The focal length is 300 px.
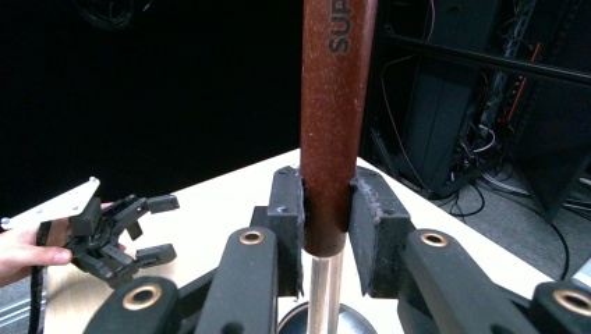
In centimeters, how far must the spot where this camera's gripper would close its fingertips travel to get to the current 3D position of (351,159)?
2.6

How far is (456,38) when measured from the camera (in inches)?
46.15

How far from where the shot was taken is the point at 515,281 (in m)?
0.408

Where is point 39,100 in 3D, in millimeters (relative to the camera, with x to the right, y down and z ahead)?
(-699, -181, 824)

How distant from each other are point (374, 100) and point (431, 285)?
4.850 ft

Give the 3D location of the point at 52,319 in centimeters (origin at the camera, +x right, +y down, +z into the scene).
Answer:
(-31.4, 19.8, 39.0)

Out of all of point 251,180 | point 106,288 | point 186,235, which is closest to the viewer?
point 106,288

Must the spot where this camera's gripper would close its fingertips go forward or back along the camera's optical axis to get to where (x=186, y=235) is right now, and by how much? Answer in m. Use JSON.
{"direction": "forward", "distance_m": 0.390}

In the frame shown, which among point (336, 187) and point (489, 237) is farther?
point (489, 237)

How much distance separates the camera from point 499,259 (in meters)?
0.438

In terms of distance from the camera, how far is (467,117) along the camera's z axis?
1.274 metres

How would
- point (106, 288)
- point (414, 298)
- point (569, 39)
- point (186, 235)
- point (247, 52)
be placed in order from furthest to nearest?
point (569, 39)
point (247, 52)
point (186, 235)
point (106, 288)
point (414, 298)

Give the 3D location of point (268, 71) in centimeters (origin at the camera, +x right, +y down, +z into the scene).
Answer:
(-10.3, -36.8, 116.9)

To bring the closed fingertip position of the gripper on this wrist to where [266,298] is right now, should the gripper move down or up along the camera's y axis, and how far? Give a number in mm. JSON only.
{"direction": "down", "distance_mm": 16}

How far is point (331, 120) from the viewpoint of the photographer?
8.2cm

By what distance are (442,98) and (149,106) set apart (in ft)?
3.736

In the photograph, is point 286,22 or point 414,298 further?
point 286,22

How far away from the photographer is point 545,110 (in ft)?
4.494

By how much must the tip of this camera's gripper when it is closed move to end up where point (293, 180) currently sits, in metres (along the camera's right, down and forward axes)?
(-0.009, -0.002, -0.021)

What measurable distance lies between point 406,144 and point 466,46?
1.675ft

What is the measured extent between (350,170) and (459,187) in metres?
1.583

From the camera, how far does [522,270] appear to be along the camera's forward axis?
42.0 centimetres

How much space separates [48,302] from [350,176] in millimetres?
508

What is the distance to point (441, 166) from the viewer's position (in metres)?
1.380

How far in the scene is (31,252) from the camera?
326 mm

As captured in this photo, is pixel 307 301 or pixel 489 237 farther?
pixel 489 237

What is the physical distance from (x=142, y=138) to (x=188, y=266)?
2.335ft
